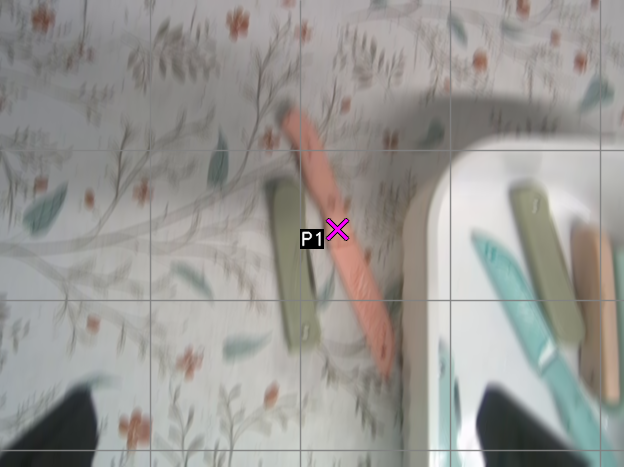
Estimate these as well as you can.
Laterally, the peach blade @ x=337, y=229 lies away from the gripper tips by 3.4 cm right.
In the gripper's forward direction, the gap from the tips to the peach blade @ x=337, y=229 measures 15.0 cm.
